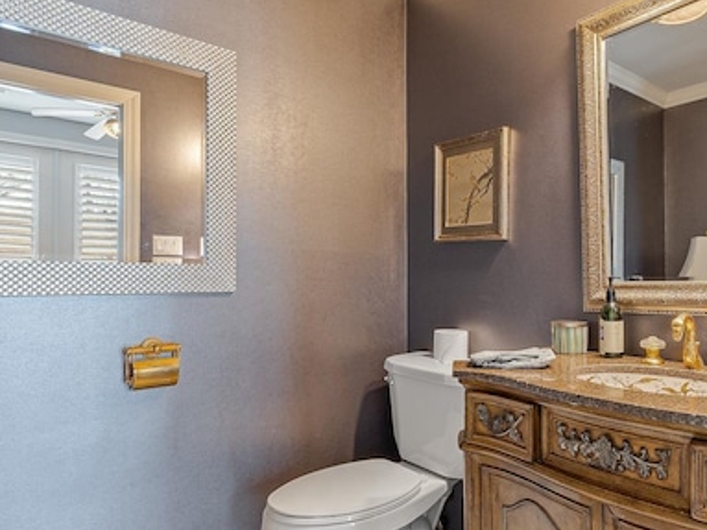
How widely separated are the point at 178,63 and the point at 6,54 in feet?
1.39

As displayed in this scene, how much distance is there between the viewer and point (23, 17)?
1.61m

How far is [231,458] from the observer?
184 cm

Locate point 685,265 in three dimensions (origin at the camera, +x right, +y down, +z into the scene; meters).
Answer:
(0.87, 0.00, 1.24)

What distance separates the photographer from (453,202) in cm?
196

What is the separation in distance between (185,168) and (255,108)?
33 centimetres

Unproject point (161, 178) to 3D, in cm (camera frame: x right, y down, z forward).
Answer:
(-57, -26, 177)

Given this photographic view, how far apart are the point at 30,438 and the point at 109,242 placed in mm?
577

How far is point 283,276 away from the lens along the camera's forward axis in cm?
195

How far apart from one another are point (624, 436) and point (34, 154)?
167 centimetres

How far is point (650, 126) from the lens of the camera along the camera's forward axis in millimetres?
1337

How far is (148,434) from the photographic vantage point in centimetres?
172

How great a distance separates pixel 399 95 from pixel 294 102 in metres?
0.50

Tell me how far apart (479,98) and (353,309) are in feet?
3.05

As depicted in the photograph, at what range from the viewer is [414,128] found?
2221mm

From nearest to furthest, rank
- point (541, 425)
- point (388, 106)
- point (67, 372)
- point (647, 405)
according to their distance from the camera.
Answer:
1. point (647, 405)
2. point (541, 425)
3. point (67, 372)
4. point (388, 106)

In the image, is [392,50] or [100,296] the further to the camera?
[392,50]

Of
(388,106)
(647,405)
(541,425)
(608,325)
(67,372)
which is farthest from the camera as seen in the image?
(388,106)

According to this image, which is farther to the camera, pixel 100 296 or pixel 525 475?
pixel 100 296

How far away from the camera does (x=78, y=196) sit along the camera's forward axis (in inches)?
65.7

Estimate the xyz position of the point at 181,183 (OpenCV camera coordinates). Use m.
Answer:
(-0.52, -0.25, 1.79)

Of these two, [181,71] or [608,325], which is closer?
[608,325]

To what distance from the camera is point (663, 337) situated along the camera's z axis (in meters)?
1.29
